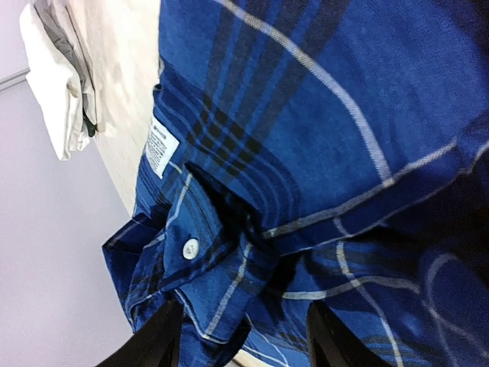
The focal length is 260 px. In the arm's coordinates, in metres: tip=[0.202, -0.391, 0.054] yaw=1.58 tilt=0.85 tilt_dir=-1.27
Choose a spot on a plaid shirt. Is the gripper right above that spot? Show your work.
Plaid shirt: at (326, 171)
Going straight down, the gripper lands at: (295, 270)
Offset right in the picture ≈ 0.002 m
Offset up in the picture ≈ 0.054 m
Picture right, in the arm's axes = (cos(yaw), sin(yaw)) = (cos(1.58), sin(1.58)) = (-0.009, 1.000)
Picture up, in the arm's axes = (-sin(yaw), cos(yaw)) = (-1.000, -0.009)
Move = offset right × picture right + offset up × picture up = 0.002 × (-0.009, 1.000) + 0.054 × (-1.000, -0.009) = (-0.054, 0.002) m
New position = tip + move = (0.202, -0.391) + (-0.054, 0.002) = (0.148, -0.389) m
Distance to move = √((-0.054)² + 0.002²) = 0.054 m
Lined up (within 0.02 m)? 0.054 ≥ 0.02, so no
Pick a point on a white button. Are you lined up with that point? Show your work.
White button: at (191, 248)
Going straight down, the gripper lands at: (295, 270)
Offset right in the picture ≈ -0.056 m
Offset up in the picture ≈ -0.023 m, ignoring height (the point only appears above the landing spot because of the viewpoint)
Picture right, in the arm's axes = (cos(yaw), sin(yaw)) = (cos(1.58), sin(1.58)) = (-0.009, 1.000)
Picture up, in the arm's axes = (-sin(yaw), cos(yaw)) = (-1.000, -0.009)
Move = offset right × picture right + offset up × picture up = -0.056 × (-0.009, 1.000) + (-0.023) × (-1.000, -0.009) = (0.024, -0.056) m
New position = tip + move = (0.202, -0.391) + (0.024, -0.056) = (0.226, -0.447) m
Distance to move = √(0.024² + (-0.056)²) = 0.061 m
Lined up (within 0.02 m)? 0.061 ≥ 0.02, so no
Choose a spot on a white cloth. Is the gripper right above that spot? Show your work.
White cloth: at (53, 79)
Going straight down, the gripper lands at: (295, 270)
Offset right in the picture ≈ -0.418 m
Offset up in the picture ≈ 0.031 m
Picture right, in the arm's axes = (cos(yaw), sin(yaw)) = (cos(1.58), sin(1.58)) = (-0.009, 1.000)
Picture up, in the arm's axes = (-sin(yaw), cos(yaw)) = (-1.000, -0.009)
Move = offset right × picture right + offset up × picture up = -0.418 × (-0.009, 1.000) + 0.031 × (-1.000, -0.009) = (-0.027, -0.418) m
New position = tip + move = (0.202, -0.391) + (-0.027, -0.418) = (0.175, -0.809) m
Distance to move = √((-0.027)² + (-0.418)²) = 0.419 m
Lined up (within 0.02 m)? 0.419 ≥ 0.02, so no
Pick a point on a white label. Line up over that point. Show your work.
White label: at (162, 144)
Going straight down, the gripper lands at: (295, 270)
Offset right in the picture ≈ -0.112 m
Offset up in the picture ≈ 0.015 m
Picture right, in the arm's axes = (cos(yaw), sin(yaw)) = (cos(1.58), sin(1.58)) = (-0.009, 1.000)
Picture up, in the arm's axes = (-sin(yaw), cos(yaw)) = (-1.000, -0.009)
Move = offset right × picture right + offset up × picture up = -0.112 × (-0.009, 1.000) + 0.015 × (-1.000, -0.009) = (-0.014, -0.112) m
New position = tip + move = (0.202, -0.391) + (-0.014, -0.112) = (0.188, -0.503) m
Distance to move = √((-0.014)² + (-0.112)²) = 0.113 m
Lined up before the move (within 0.02 m)? 0.113 ≥ 0.02, so no
